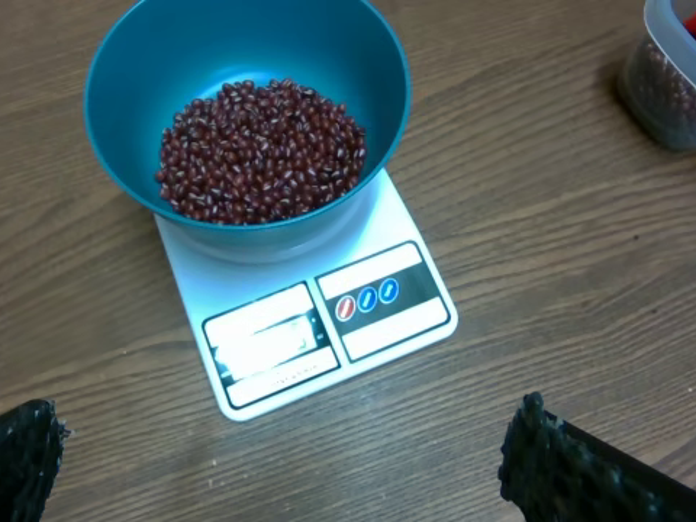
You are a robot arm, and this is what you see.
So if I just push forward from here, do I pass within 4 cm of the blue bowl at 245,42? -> Nope.
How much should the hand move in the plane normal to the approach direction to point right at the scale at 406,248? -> Right 7.2 cm / down 4.9 cm.
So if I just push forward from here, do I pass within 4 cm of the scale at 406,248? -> Nope.
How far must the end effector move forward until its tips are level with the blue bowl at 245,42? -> 26.5 cm.
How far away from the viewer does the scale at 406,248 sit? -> 29.3 cm.
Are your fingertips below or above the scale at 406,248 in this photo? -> Below.
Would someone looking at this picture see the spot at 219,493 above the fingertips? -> Nope.
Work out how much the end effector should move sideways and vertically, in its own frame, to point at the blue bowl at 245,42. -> Left 2.9 cm / up 6.6 cm.
